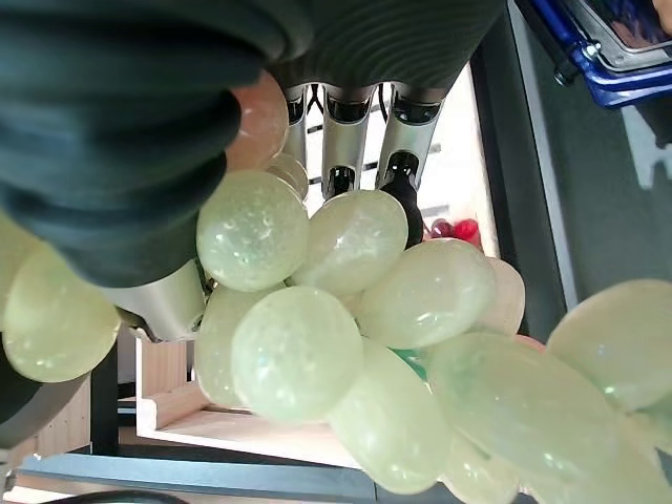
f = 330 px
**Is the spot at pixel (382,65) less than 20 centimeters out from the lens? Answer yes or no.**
yes

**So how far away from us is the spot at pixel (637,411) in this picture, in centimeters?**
Looks like 6.2 centimeters.

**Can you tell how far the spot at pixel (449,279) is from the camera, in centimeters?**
The camera is 7.4 centimeters from the spot at pixel (449,279).

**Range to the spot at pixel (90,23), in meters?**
0.037 meters.

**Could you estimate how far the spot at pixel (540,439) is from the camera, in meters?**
Somewhere near 0.060 meters.

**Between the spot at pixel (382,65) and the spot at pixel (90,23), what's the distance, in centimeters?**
Roughly 6.2 centimeters.

